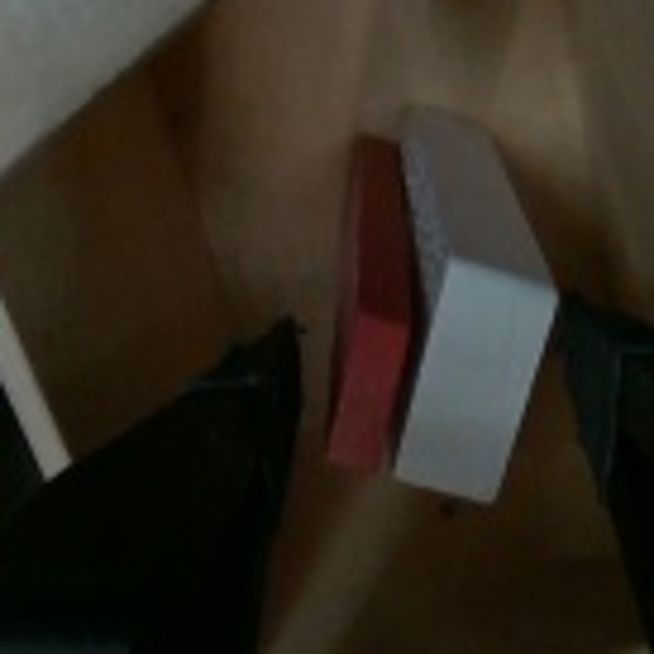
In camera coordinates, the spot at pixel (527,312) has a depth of 13 centimetres.
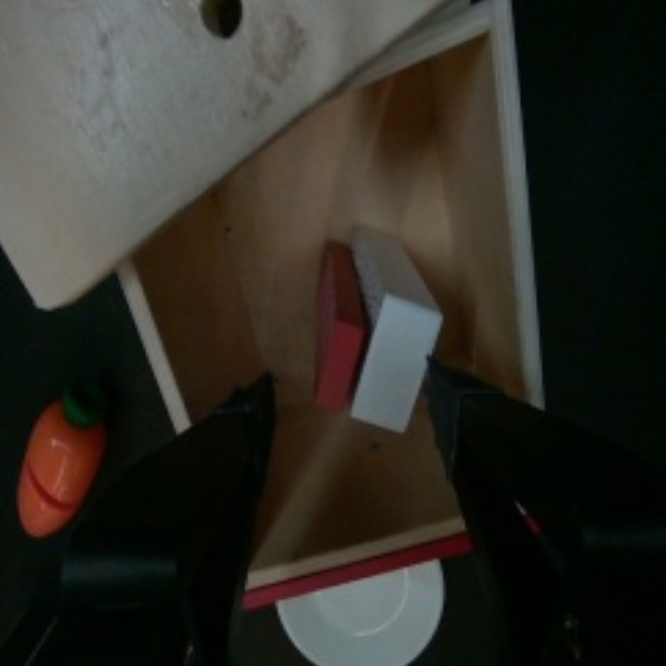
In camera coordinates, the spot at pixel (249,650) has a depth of 28 centimetres.
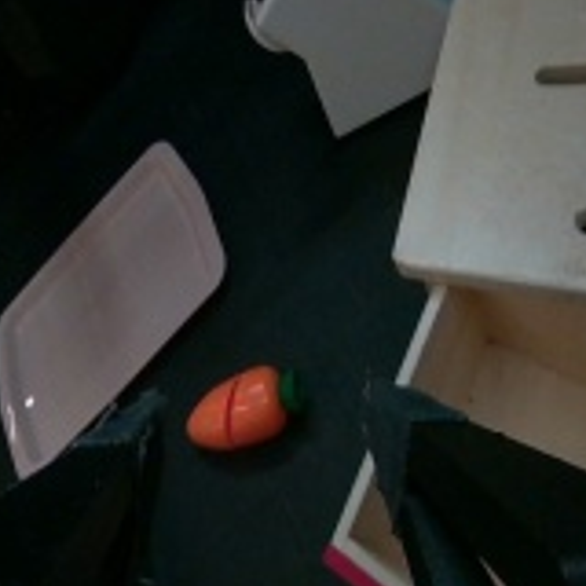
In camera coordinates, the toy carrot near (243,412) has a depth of 35 centimetres.
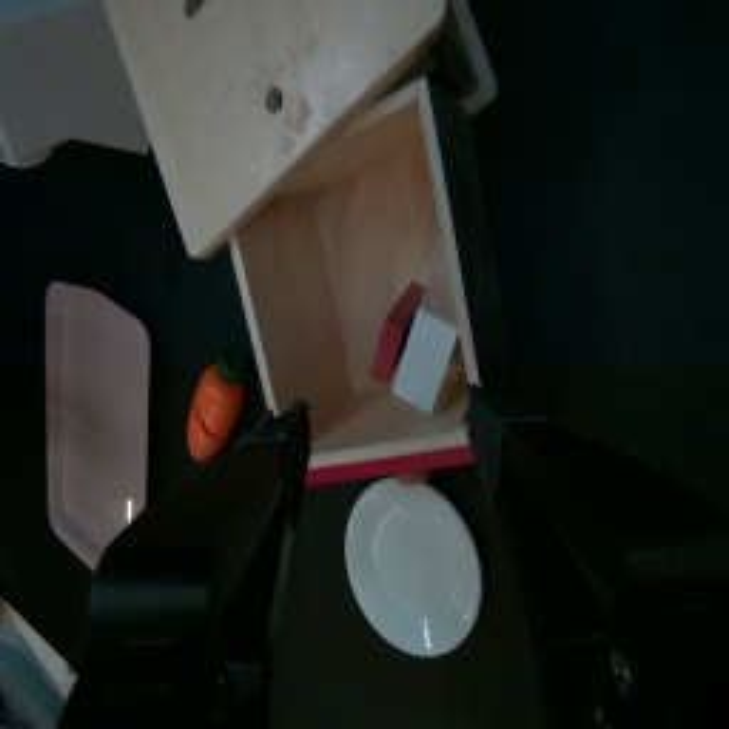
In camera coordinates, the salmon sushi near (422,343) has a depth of 21 centimetres.
